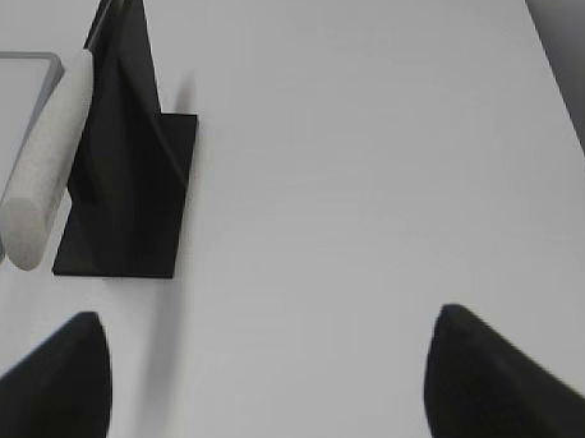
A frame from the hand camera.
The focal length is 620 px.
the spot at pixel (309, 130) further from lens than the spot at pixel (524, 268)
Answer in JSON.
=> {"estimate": true}
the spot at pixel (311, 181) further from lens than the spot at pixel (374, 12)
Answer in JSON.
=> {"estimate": false}
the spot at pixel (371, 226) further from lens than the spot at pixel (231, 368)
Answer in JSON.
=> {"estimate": true}
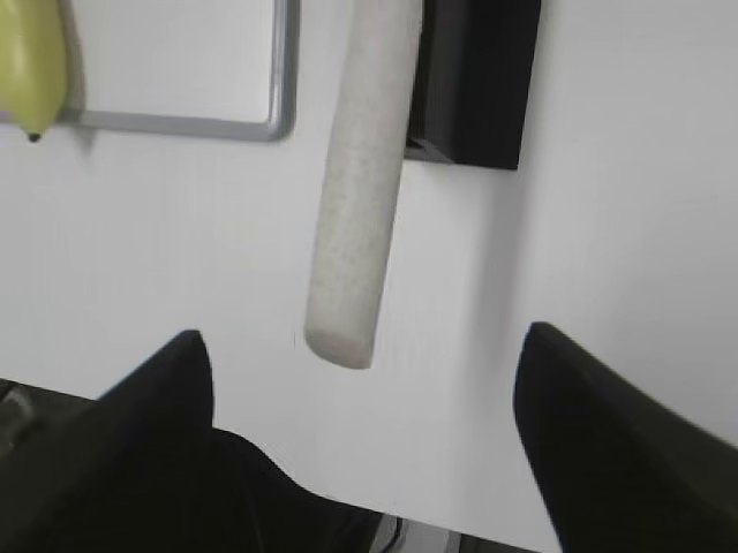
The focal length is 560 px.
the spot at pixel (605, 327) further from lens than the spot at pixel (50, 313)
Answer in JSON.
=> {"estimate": false}
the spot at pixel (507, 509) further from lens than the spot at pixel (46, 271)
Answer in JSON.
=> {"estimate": false}
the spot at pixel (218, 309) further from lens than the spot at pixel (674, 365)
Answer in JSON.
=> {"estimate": true}
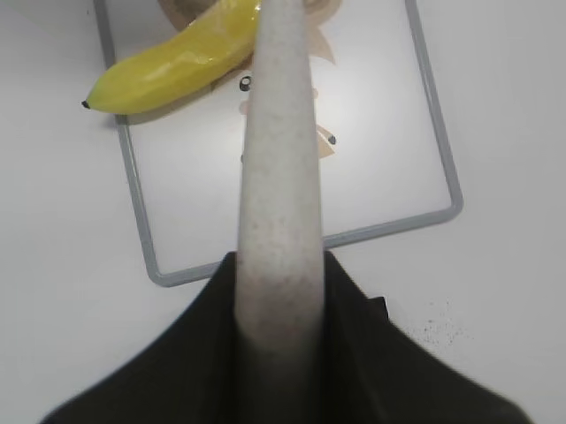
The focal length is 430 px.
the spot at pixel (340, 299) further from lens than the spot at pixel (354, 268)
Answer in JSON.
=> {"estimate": false}
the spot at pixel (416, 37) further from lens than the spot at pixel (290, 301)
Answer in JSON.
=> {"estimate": true}
